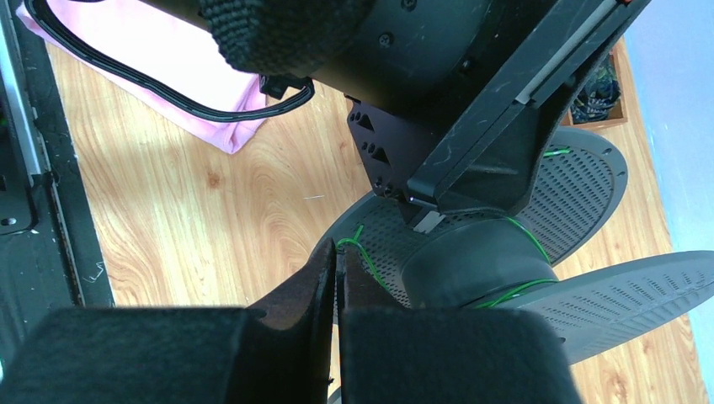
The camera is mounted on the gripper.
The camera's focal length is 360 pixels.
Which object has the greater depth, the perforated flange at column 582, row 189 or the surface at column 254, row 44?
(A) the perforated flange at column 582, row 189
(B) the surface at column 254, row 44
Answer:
(A) the perforated flange at column 582, row 189
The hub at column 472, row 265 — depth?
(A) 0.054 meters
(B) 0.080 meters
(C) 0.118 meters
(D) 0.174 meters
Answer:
(D) 0.174 meters
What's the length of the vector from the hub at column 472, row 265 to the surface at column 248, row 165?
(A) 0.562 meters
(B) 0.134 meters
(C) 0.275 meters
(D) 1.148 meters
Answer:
(C) 0.275 meters
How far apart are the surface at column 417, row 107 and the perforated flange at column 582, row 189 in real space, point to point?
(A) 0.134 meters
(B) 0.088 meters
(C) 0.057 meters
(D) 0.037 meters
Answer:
(A) 0.134 meters
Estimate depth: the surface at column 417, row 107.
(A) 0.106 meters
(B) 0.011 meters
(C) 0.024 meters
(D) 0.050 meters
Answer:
(A) 0.106 meters
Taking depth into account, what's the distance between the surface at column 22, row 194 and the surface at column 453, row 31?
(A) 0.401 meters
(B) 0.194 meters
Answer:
(A) 0.401 meters
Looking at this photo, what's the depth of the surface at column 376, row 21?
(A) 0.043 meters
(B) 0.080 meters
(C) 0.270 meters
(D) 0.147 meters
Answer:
(B) 0.080 meters
